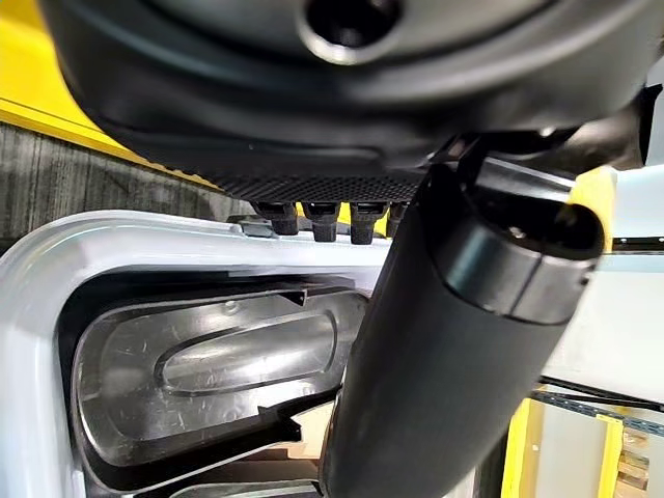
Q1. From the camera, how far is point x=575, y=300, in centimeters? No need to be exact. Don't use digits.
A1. Six centimetres.

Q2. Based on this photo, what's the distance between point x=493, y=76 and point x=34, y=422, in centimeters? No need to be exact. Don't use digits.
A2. Twenty centimetres.

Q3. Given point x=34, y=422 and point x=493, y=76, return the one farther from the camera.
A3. Point x=34, y=422.

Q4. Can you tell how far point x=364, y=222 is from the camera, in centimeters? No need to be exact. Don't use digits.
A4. Fourteen centimetres.

